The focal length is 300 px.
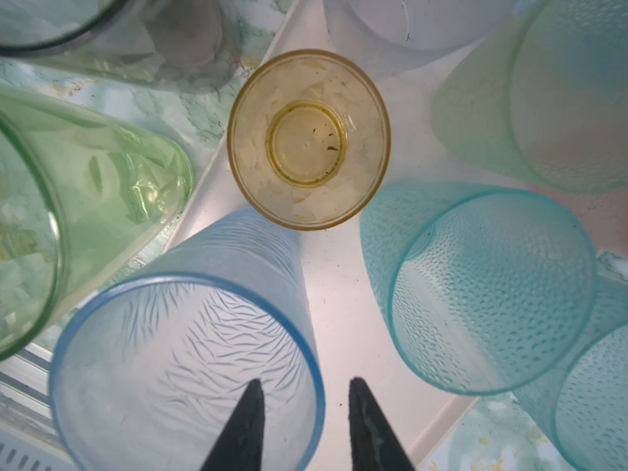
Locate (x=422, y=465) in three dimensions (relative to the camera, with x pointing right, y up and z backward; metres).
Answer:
(0.094, -0.189, -0.274)

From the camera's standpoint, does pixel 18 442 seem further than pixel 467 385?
Yes

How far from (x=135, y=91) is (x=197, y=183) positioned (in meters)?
0.069

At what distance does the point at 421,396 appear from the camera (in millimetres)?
265

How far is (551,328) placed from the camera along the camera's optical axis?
12.2 cm

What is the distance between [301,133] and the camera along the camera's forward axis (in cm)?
20.0

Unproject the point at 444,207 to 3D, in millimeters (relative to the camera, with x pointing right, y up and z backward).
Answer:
(46, 9, -107)

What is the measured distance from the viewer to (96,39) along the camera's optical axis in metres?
0.069

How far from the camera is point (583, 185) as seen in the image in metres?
0.123

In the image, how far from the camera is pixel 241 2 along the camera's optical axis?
18.6 cm

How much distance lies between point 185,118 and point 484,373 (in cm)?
21.8

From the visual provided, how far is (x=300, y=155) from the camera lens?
0.669ft

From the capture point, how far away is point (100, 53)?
7.7 centimetres

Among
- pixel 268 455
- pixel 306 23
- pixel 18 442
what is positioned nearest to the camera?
pixel 268 455

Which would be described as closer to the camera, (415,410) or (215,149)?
(215,149)

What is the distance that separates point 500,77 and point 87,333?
0.536 ft

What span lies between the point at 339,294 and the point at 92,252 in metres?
0.174
